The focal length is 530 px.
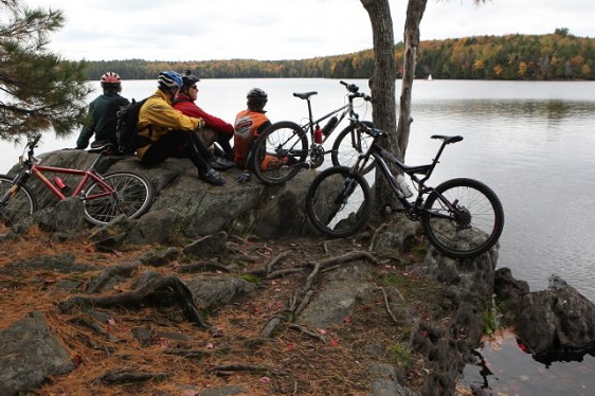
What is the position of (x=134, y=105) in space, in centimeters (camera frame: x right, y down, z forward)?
(-228, -130, 733)

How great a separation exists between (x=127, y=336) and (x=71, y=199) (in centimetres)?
279

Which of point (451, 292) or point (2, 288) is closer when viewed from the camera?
point (2, 288)

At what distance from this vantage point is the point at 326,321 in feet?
17.2

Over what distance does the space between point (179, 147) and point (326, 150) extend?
2.36 meters

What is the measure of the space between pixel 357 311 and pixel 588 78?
87.0m

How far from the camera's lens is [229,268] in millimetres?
6141

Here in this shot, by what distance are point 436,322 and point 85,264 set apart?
382cm

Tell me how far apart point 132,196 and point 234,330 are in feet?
10.3

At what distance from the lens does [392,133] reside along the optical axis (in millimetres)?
8666

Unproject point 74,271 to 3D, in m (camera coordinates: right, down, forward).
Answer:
(-2.19, 0.73, 5.15)

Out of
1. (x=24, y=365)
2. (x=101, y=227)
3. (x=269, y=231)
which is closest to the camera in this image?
(x=24, y=365)

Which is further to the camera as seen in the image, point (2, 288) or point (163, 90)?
point (163, 90)

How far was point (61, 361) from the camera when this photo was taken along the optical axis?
11.7ft

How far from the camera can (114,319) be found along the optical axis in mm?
4495

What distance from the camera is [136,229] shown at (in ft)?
21.1

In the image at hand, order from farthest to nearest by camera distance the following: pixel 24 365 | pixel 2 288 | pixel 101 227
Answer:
pixel 101 227 > pixel 2 288 > pixel 24 365

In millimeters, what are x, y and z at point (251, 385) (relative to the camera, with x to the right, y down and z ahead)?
(-329, 1333, 3800)

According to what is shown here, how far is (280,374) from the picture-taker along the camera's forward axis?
4034 millimetres

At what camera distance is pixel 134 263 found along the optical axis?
5398mm

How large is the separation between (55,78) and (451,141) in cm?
483

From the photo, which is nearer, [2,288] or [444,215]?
[2,288]

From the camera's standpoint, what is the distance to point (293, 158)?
8.09 m
